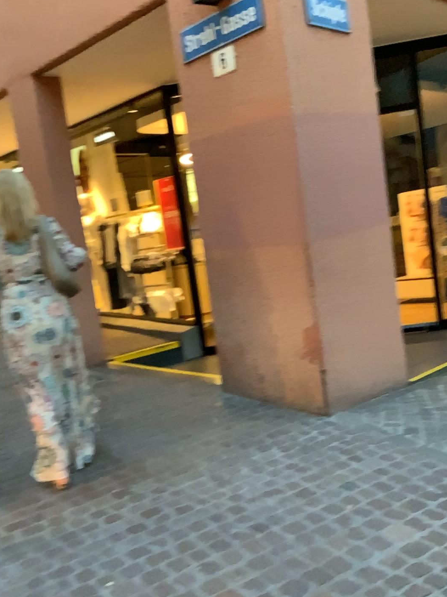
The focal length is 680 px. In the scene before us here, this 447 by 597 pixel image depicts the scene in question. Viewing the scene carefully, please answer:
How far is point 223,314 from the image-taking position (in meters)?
4.60

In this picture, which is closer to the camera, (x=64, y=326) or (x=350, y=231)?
(x=64, y=326)

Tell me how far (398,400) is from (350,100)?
78.8 inches

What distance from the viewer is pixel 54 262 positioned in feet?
11.9

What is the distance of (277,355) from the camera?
4.27m

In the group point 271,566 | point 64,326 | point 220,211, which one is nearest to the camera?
point 271,566

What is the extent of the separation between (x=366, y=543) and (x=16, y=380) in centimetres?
208

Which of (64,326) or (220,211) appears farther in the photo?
(220,211)

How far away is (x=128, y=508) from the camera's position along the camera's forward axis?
3121 mm

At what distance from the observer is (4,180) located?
141 inches

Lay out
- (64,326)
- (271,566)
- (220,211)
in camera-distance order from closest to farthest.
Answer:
(271,566), (64,326), (220,211)

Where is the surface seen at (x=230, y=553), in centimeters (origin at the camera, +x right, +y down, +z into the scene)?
(3, 98, 260)

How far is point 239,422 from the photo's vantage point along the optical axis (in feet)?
13.7

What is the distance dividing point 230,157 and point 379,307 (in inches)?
58.3

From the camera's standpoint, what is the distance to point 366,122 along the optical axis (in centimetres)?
461

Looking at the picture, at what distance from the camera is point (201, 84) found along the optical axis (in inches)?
173

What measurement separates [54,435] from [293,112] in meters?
2.34

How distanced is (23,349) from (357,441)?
184 cm

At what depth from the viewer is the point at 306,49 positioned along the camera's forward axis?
170 inches

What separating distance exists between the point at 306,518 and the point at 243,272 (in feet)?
6.40

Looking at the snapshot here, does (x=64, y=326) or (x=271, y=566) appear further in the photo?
(x=64, y=326)

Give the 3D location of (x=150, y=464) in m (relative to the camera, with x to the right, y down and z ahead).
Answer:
(-0.39, 0.89, 3.64)

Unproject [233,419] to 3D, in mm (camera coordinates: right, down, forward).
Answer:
(62, 756, 4248)
